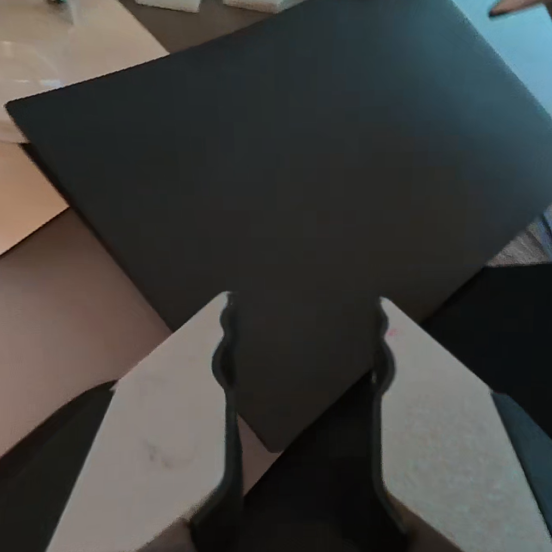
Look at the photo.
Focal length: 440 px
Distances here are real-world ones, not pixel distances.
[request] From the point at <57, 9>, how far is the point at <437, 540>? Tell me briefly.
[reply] Best guess: 428 millimetres.
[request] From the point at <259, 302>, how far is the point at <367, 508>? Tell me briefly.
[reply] Best guess: 158 millimetres.
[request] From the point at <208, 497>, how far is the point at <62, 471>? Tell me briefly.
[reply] Best guess: 26 millimetres.
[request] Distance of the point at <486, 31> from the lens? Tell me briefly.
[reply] Depth: 521 millimetres.
